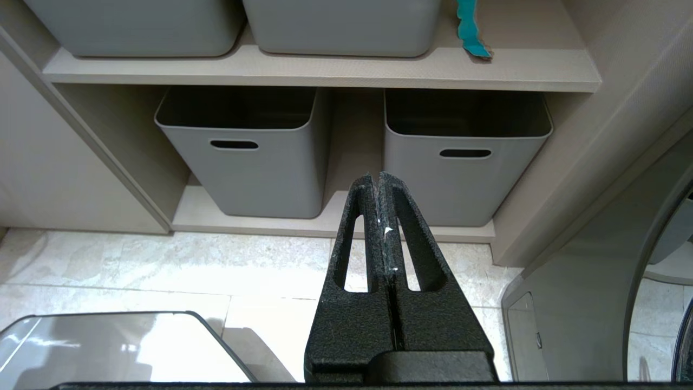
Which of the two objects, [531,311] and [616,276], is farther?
[531,311]

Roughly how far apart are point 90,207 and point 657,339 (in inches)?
36.64

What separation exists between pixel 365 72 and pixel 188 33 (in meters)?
0.225

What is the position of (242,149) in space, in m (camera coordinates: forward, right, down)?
(0.596, -0.176, -0.078)

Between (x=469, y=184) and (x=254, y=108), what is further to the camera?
(x=254, y=108)

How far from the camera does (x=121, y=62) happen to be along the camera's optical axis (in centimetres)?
47.2

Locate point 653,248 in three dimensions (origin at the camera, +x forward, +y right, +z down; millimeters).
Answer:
(337, 299, 52)

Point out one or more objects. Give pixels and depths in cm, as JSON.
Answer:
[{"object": "pale tiled floor", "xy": [163, 265], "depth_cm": 79.6}]

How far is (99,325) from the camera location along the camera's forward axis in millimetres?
472

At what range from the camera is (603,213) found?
426 mm

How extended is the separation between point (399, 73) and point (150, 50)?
323 mm

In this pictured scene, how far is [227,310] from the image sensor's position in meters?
0.736

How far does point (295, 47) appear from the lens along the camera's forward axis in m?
0.452

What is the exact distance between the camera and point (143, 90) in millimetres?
669

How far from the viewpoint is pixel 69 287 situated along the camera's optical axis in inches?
30.42

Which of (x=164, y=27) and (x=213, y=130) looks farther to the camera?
(x=213, y=130)

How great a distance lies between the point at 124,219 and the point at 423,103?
0.730 m

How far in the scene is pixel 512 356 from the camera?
65.1cm
